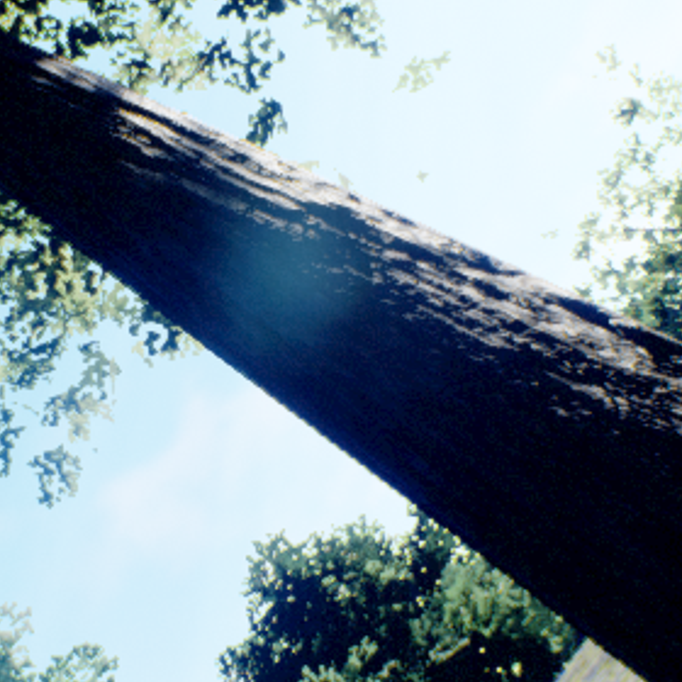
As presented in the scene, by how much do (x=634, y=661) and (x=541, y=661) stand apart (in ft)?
184

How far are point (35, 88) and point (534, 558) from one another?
1998 mm

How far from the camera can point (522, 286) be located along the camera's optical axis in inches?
62.3

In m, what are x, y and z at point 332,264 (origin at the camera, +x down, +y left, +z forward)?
(-0.16, 0.03, 1.69)

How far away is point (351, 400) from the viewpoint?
5.41 feet

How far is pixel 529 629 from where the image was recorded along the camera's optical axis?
164 feet

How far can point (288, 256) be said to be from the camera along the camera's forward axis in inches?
68.8

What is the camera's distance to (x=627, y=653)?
1.41 metres

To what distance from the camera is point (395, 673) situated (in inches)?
2004

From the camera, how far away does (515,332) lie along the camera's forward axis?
4.91ft

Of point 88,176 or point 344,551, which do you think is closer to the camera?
point 88,176

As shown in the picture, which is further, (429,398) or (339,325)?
(339,325)

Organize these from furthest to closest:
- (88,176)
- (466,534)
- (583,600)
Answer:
(88,176)
(466,534)
(583,600)

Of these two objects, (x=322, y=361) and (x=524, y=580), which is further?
(x=322, y=361)

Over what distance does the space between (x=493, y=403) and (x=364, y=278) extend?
37cm

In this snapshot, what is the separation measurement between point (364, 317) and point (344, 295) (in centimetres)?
7

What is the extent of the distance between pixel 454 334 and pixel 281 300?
16.2 inches

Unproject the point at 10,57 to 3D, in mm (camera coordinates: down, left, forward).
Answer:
(-987, 1148, 2556)

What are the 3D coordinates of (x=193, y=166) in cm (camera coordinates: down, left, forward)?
(-45, 39, 197)

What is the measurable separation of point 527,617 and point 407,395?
5162 cm

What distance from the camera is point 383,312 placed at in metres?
1.61

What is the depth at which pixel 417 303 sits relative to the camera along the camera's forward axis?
1.57 meters

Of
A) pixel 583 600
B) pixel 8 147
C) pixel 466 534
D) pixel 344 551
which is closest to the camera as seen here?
pixel 583 600
